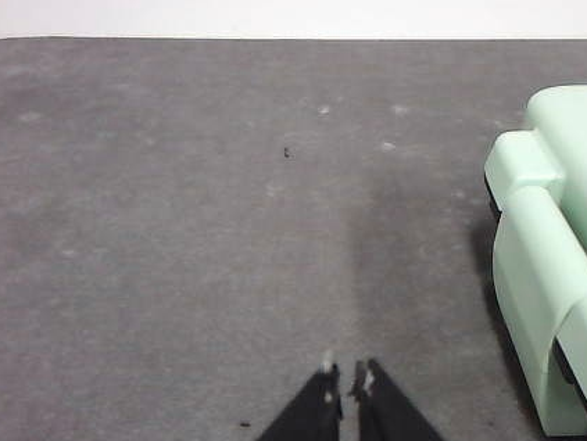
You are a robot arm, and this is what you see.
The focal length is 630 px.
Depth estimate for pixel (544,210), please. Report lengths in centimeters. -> 25.0
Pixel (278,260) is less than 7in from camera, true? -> No
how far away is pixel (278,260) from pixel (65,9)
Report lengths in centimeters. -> 46.5
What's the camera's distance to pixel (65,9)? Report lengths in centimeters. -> 68.1
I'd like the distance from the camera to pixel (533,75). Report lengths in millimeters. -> 588
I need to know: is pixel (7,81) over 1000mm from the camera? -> No
